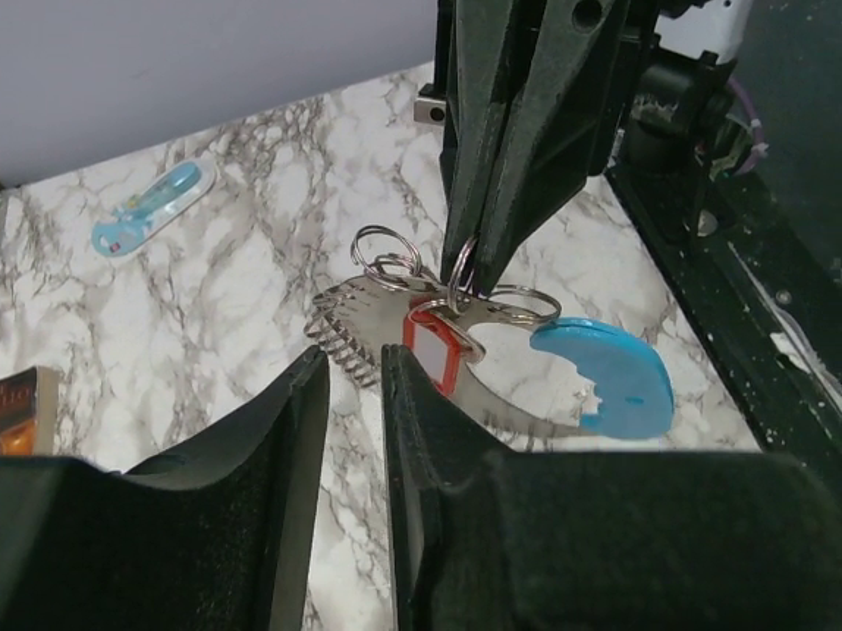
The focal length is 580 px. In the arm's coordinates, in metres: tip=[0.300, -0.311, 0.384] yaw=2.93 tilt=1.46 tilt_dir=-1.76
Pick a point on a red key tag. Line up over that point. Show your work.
Red key tag: pixel (432, 347)
Where the gripper would land: (463, 561)
Offset right in the image ≈ 0.017 m (as if seen from straight overhead; perspective puts the point's pixel left of the landing spot)
Offset up in the image ≈ 0.017 m
Image right, in the arm's axes = (cos(yaw), sin(yaw)) = (cos(2.93), sin(2.93)) = (-0.978, 0.210)
Image up, in the arm's axes = (-sin(yaw), cos(yaw)) = (-0.210, -0.978)
Move = offset right × image right + offset up × image up = 0.017 × (-0.978, 0.210) + 0.017 × (-0.210, -0.978) = (-0.020, -0.013) m
New position = tip + move = (0.300, -0.311) + (-0.020, -0.013) = (0.280, -0.324) m
Length of the move = √((-0.020)² + (-0.013)²) = 0.024 m
Lined up already (within 0.02 m)? 0.024 ≥ 0.02, so no
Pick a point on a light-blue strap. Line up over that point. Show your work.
Light-blue strap: pixel (606, 376)
Where the gripper would land: (463, 561)
Offset right in the image ≈ 0.073 m
Offset up in the image ≈ 0.016 m
Image right, in the arm's axes = (cos(yaw), sin(yaw)) = (cos(2.93), sin(2.93)) = (-0.978, 0.210)
Image up, in the arm's axes = (-sin(yaw), cos(yaw)) = (-0.210, -0.978)
Move = offset right × image right + offset up × image up = 0.073 × (-0.978, 0.210) + 0.016 × (-0.210, -0.978) = (-0.075, 0.000) m
New position = tip + move = (0.300, -0.311) + (-0.075, 0.000) = (0.225, -0.311) m
Length of the move = √((-0.075)² + 0.000²) = 0.075 m
Lined up already (within 0.02 m)? 0.075 ≥ 0.02, so no
